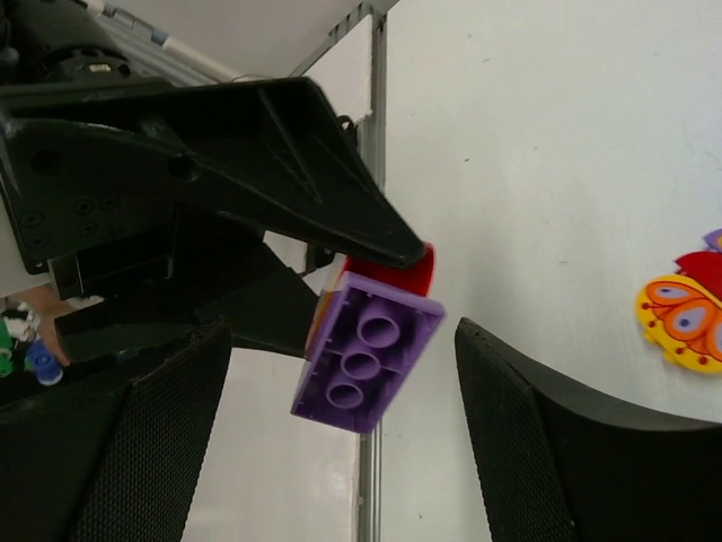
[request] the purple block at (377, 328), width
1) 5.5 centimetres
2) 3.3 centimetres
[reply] 2) 3.3 centimetres
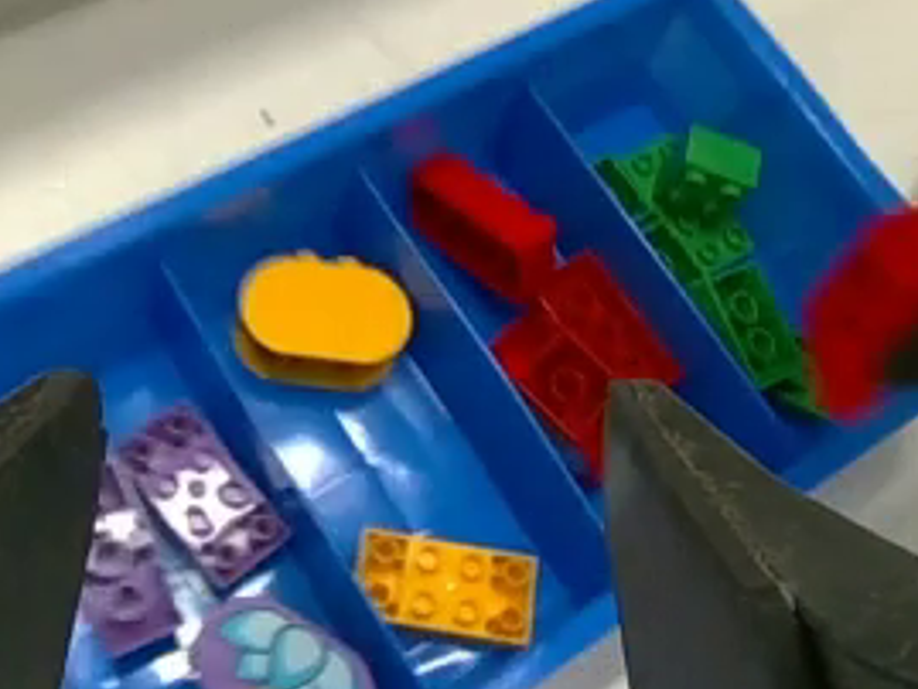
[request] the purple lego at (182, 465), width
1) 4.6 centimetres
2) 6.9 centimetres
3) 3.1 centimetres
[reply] 3) 3.1 centimetres
